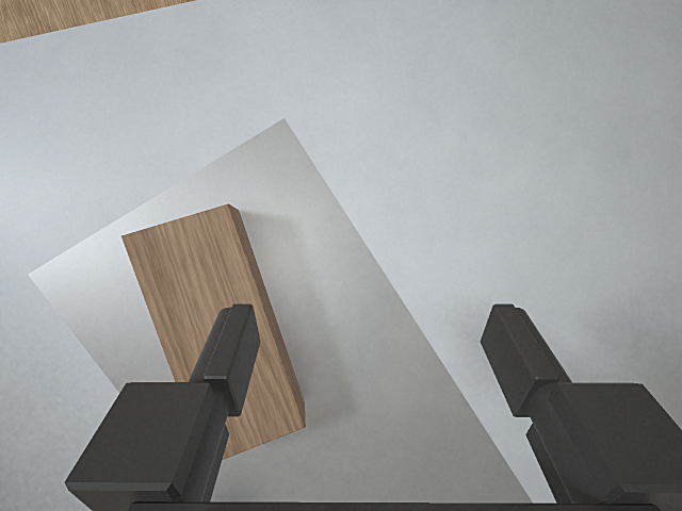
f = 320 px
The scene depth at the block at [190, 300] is 195 mm.
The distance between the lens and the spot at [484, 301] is 258 mm.
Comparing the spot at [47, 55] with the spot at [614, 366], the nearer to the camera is the spot at [47, 55].
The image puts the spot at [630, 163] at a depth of 272 mm.
